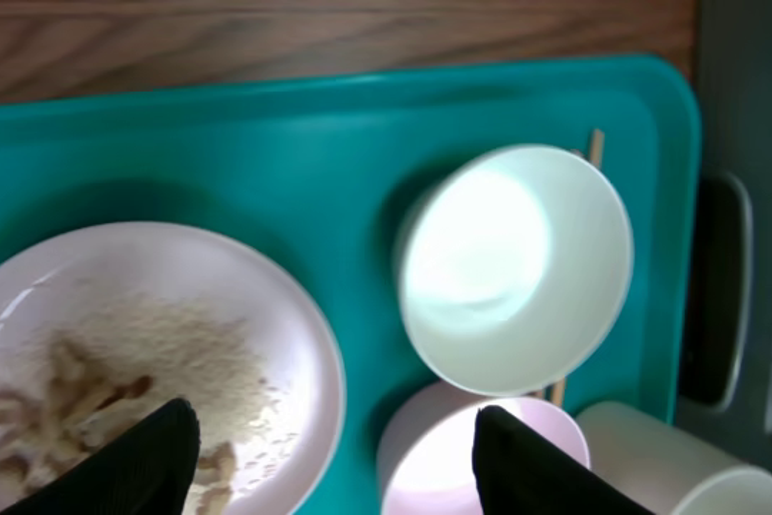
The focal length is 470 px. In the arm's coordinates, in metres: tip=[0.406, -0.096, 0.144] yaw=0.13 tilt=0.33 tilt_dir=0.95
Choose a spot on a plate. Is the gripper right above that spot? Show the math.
Plate: pixel (165, 286)
Where the gripper would land: (274, 272)
Gap right in the picture ≈ -0.050 m
Gap up in the picture ≈ -0.008 m
Picture right, in the arm's axes = (cos(yaw), sin(yaw)) = (cos(0.13), sin(0.13)) = (0.992, 0.130)
Picture up, in the arm's axes = (-sin(yaw), cos(yaw)) = (-0.130, 0.992)
Move = gap right × picture right + gap up × picture up = -0.050 × (0.992, 0.130) + (-0.008) × (-0.130, 0.992) = (-0.049, -0.014) m
New position = tip + move = (0.406, -0.096) + (-0.049, -0.014) = (0.357, -0.110) m
Distance to move = √((-0.049)² + (-0.014)²) = 0.051 m
Lined up (within 0.02 m)? 0.051 ≥ 0.02, so no
